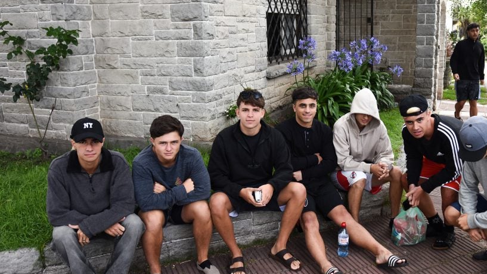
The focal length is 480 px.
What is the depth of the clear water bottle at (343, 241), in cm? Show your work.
Opposite edges: (344, 222), (342, 257)
Physical size: about 29.6 cm
Size in the image = sqrt((344 - 342)^2 + (257 - 222)^2) = 35 px
Depth = focal length * physical size / size in the image = 480 * 29.6 / 35 = 405.9 cm
